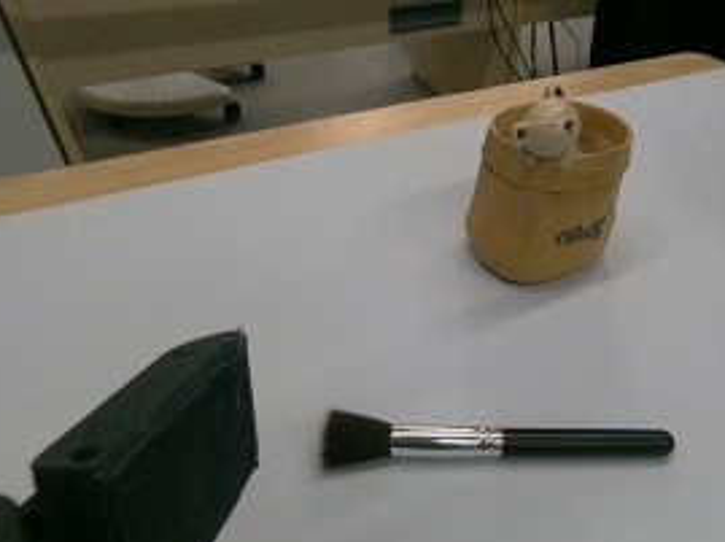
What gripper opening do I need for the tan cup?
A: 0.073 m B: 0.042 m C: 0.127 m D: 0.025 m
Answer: A
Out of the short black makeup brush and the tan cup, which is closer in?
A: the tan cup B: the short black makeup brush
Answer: B
